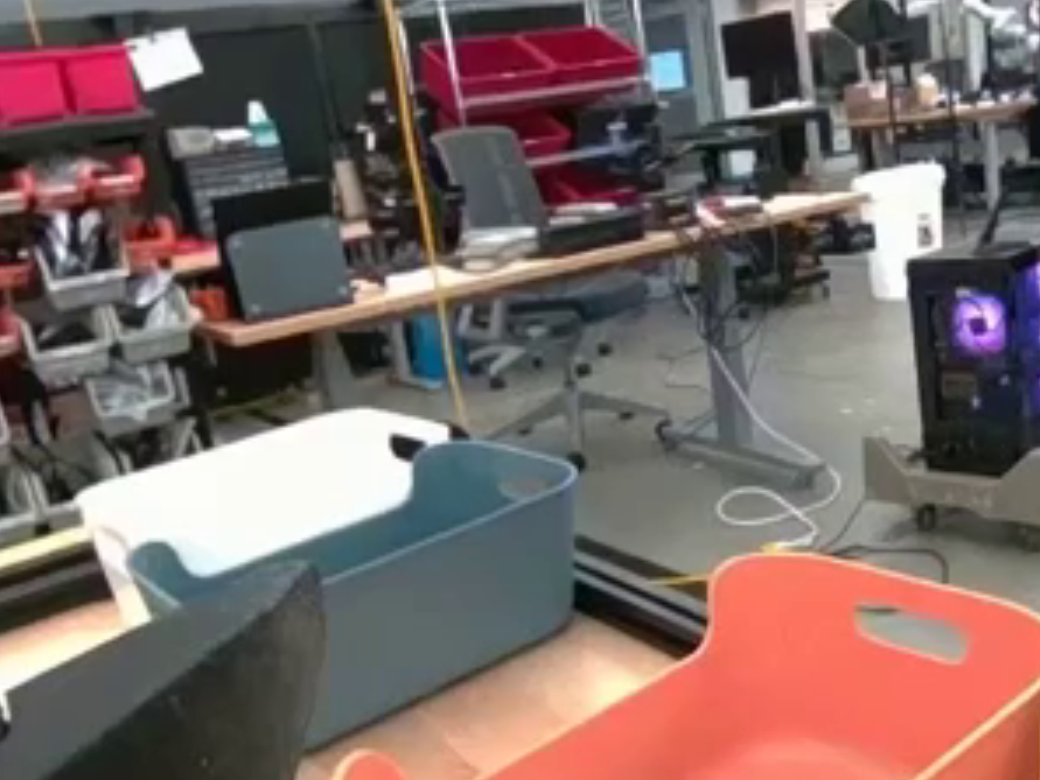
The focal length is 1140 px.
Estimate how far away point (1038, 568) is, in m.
2.295
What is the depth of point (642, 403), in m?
3.755
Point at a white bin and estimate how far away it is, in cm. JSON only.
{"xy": [278, 487], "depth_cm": 69.5}
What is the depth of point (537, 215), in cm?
299.7
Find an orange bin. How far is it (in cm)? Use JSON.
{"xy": [814, 715], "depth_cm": 43.6}
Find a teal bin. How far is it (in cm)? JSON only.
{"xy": [449, 571], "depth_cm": 52.3}
